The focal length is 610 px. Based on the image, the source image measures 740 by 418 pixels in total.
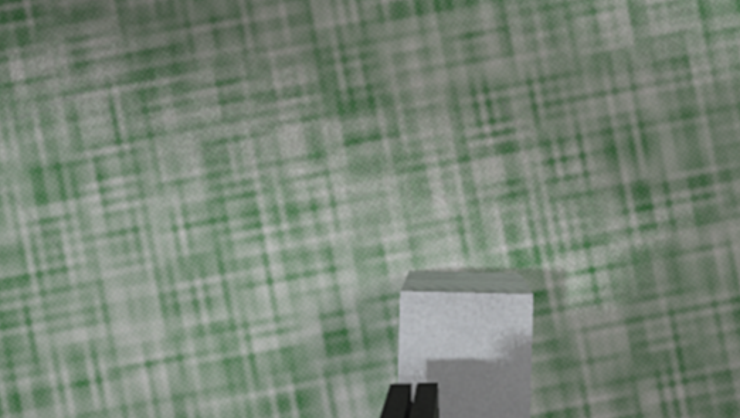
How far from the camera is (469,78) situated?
0.427ft

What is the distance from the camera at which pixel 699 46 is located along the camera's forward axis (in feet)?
0.40

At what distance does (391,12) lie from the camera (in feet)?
0.43

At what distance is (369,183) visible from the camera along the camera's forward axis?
0.442 ft

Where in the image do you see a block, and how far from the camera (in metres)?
(474, 377), 0.112 metres

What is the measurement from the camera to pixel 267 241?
138mm

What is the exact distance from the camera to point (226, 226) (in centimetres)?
13.9
